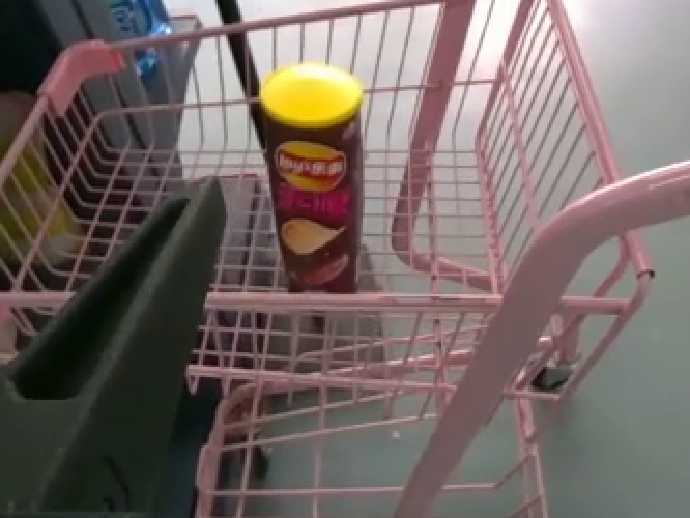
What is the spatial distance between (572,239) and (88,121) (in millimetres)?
524

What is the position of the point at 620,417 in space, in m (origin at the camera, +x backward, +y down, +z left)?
(-1.068, 0.257, -0.445)

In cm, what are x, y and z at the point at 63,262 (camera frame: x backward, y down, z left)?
(-72.3, 0.2, 28.0)

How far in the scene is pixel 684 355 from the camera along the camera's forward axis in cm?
110.3

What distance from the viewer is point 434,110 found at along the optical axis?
0.71 meters

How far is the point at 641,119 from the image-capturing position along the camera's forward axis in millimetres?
1625

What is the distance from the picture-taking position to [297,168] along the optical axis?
46.7 cm

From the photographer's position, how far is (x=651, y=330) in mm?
1136

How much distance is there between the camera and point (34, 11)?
62.4 cm

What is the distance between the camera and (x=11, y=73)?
0.67 m

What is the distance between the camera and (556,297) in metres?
0.33

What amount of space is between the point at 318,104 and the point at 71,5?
0.37 m

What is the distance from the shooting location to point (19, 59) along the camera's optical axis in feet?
2.16

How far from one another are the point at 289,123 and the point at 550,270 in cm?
20.2

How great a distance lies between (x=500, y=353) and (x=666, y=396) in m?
0.84

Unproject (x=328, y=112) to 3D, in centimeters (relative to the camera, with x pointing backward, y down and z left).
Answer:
(-43.4, -9.3, 1.0)

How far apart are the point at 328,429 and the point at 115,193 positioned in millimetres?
493

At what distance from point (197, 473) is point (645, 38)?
64.23 inches
